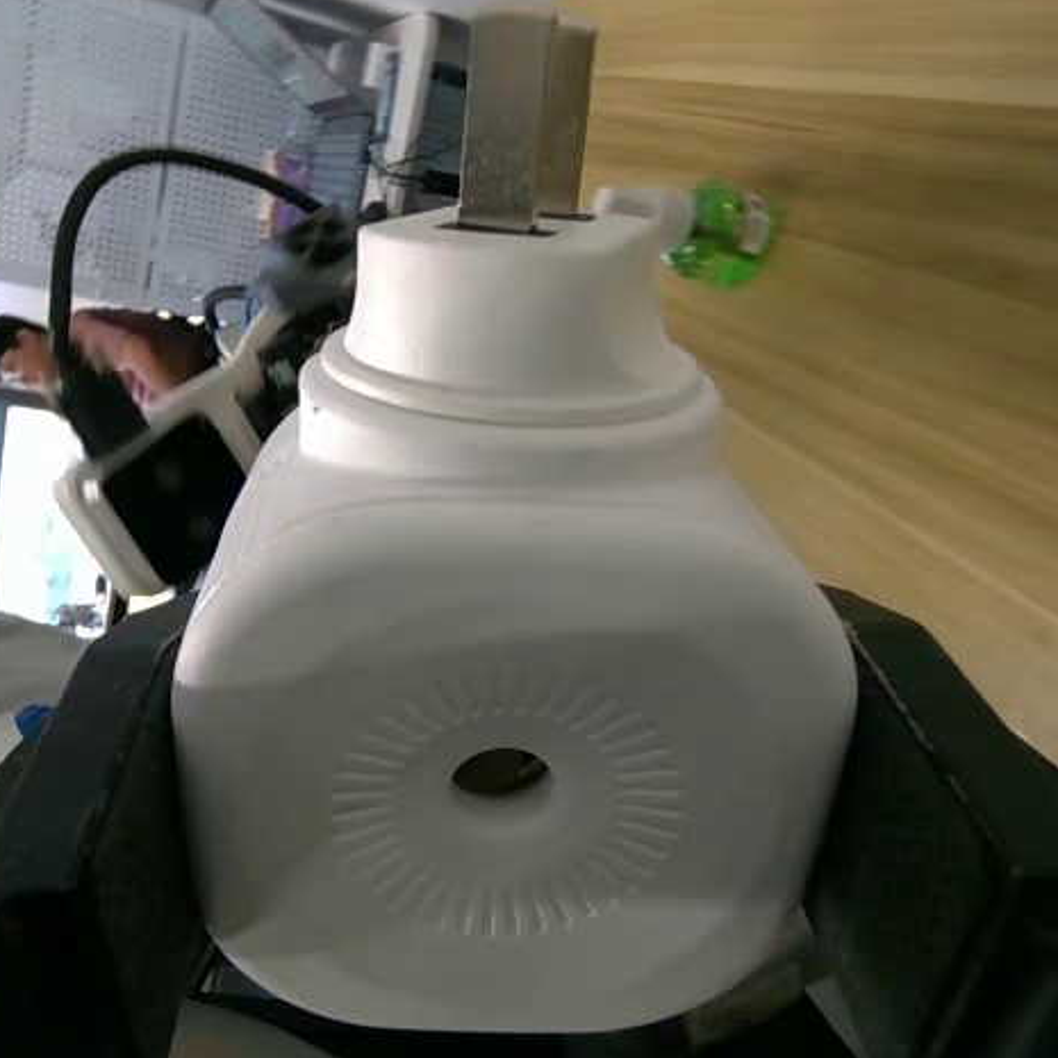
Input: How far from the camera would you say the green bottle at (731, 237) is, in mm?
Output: Depth: 390 mm.
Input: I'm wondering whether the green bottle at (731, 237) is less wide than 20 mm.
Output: No
